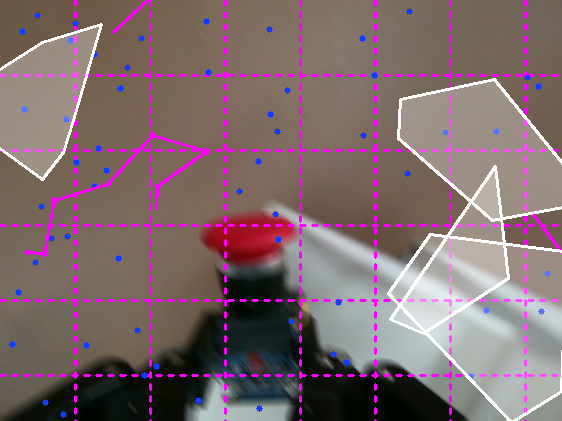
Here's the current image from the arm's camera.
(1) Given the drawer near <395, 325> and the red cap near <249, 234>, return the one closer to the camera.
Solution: red cap
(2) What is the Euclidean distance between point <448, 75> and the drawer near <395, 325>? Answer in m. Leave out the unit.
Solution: 0.270
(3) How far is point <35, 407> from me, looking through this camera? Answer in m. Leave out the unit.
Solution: 0.094
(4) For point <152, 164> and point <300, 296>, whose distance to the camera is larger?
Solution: point <152, 164>
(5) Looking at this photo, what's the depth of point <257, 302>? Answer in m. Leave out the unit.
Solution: 0.141
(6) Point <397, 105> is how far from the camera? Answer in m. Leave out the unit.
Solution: 0.373
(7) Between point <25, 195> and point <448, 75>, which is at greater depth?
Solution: point <25, 195>
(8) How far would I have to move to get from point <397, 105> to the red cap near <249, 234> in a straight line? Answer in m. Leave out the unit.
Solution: 0.301
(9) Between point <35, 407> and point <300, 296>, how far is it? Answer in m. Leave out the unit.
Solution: 0.101
